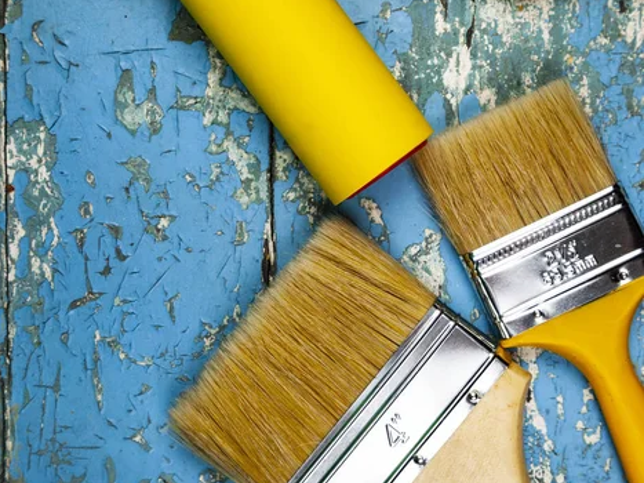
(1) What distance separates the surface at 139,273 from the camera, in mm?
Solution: 515 millimetres
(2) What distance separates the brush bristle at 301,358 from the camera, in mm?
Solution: 480 millimetres
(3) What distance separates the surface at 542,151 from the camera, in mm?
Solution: 485 millimetres
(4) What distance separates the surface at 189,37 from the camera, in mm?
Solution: 506 millimetres
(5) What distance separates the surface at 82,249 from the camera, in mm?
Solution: 514 millimetres
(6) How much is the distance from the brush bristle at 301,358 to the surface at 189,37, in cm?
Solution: 13.4 centimetres
